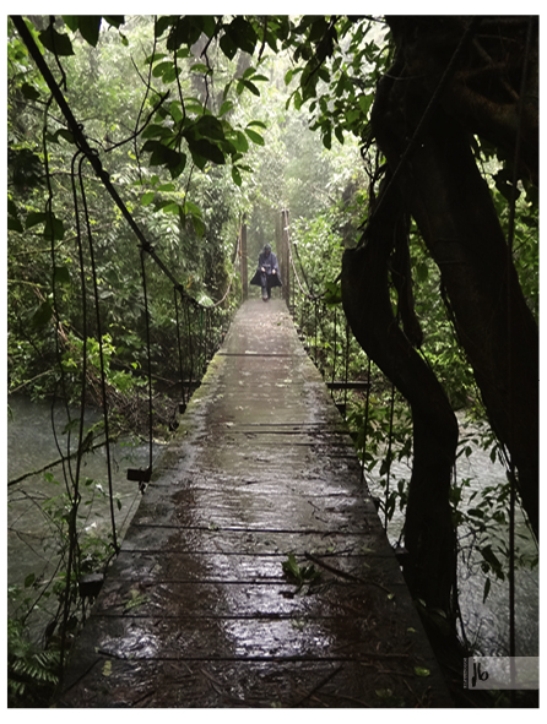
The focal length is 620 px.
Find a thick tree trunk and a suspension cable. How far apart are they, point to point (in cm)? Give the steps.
Thick tree trunk: pixel (469, 270), depth ≈ 293.3 cm
Suspension cable: pixel (101, 354), depth ≈ 286.7 cm
Offset across the image ≈ 175.8 cm
Depth offset = 293.3 - 286.7 = 6.6 cm
Distance = √(offset across the image² + depth offset²) = √(175.8² + 6.6²) = 175.9 cm
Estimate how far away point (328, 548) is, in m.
3.305
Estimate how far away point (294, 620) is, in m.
2.804
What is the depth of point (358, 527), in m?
3.512
